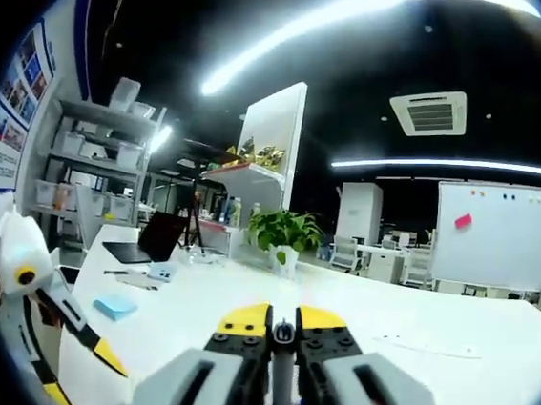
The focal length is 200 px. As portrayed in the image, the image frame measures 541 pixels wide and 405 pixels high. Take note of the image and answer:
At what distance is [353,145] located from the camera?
3.405 meters

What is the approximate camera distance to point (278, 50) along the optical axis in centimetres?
176.3

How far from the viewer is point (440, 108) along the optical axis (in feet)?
4.683

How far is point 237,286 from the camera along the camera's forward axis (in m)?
0.640

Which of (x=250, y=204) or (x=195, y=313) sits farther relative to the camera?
(x=250, y=204)

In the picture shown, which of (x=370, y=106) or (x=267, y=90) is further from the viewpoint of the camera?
(x=267, y=90)

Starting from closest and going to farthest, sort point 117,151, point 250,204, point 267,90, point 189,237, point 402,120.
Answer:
point 189,237, point 250,204, point 117,151, point 402,120, point 267,90

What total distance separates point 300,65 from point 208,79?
1.375m

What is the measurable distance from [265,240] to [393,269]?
2.493m

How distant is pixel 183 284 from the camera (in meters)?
0.549

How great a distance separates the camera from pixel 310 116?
2.907m

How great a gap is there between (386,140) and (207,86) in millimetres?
2916

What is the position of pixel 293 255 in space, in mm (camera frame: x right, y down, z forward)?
(105, 250, 914)

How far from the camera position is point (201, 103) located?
3.025 meters

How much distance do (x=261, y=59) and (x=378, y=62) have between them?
4.306 feet

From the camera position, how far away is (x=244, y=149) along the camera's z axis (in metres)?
1.174

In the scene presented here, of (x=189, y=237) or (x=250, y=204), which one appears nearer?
(x=189, y=237)

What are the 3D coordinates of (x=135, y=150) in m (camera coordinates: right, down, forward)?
(-1.499, -0.585, 1.812)

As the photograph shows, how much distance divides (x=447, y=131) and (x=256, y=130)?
2422mm

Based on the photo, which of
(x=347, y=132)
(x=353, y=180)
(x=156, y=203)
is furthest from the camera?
(x=156, y=203)

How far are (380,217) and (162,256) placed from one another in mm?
5578

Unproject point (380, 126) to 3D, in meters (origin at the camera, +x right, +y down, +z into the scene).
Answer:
(1.634, -1.179, 2.563)

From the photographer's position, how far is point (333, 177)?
211.81 inches
